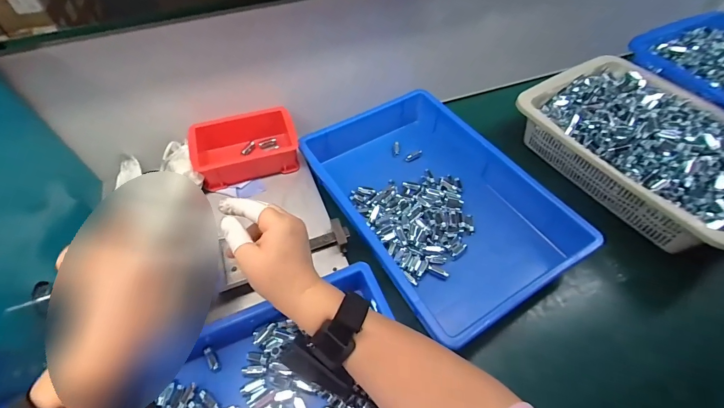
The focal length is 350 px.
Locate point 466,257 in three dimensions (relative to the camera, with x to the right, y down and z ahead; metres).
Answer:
(0.140, 0.072, 0.470)

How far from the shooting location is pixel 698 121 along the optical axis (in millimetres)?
503

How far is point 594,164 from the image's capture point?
1.623 feet

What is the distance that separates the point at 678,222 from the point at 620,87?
24.8 cm

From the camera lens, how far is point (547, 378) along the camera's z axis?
0.453 meters

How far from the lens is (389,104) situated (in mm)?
589

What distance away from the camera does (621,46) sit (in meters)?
0.629

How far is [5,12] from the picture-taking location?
1.538 m

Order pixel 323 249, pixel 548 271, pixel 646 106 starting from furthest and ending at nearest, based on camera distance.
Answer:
pixel 646 106, pixel 323 249, pixel 548 271

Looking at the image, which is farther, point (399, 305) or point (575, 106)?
point (575, 106)

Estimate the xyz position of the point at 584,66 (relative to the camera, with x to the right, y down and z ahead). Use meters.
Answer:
(0.373, -0.230, 0.588)

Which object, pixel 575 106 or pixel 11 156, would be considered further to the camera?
pixel 575 106

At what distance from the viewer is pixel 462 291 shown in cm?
42.3

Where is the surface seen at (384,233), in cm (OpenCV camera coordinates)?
(3.1, 4.0, 47.2)

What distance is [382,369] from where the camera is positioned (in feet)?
1.011

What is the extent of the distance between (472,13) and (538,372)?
55.3 centimetres

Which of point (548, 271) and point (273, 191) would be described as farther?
point (273, 191)

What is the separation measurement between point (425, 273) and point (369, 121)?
270 mm

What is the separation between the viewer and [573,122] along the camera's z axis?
0.527 meters

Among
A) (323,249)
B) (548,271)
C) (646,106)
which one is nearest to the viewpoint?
(548,271)

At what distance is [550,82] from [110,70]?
64.4 cm

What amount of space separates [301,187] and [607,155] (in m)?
0.436

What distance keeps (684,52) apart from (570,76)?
0.672 feet
